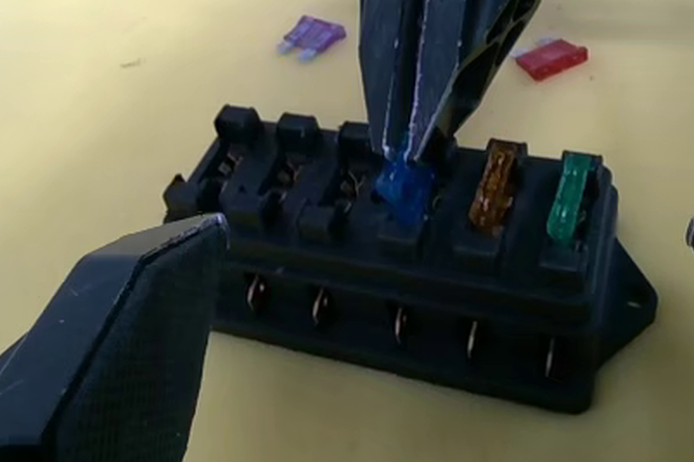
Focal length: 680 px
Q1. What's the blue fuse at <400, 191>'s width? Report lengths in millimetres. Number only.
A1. 11

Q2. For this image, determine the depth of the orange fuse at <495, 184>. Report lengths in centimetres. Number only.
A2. 13.0

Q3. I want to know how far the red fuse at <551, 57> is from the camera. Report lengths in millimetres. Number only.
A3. 219

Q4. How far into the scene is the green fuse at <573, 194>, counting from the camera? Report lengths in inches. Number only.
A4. 5.0

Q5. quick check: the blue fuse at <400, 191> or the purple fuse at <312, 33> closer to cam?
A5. blue fuse

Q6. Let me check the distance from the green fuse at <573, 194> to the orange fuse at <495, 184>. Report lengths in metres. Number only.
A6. 0.015

